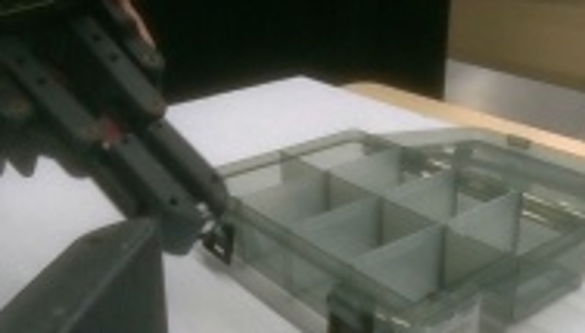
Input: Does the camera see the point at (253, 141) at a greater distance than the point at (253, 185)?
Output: yes
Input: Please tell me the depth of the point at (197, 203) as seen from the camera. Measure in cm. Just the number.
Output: 23.3
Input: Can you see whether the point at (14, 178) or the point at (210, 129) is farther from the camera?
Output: point at (210, 129)
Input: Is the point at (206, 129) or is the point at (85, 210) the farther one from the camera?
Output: point at (206, 129)
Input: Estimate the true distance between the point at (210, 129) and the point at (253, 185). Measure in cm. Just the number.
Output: 20.8
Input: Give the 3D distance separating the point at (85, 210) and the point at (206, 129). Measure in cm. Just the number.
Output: 16.8
